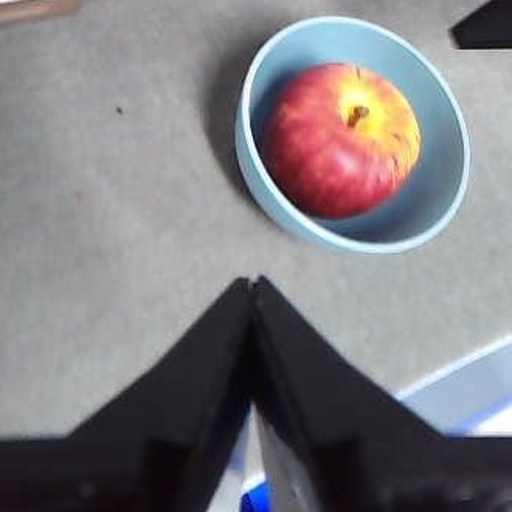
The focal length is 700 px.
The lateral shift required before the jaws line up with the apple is 4.0 cm to the right.
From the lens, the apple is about 32.3 cm away.
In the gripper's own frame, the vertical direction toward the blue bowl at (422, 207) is down.
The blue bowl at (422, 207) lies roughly 23.5 cm from the fingertips.
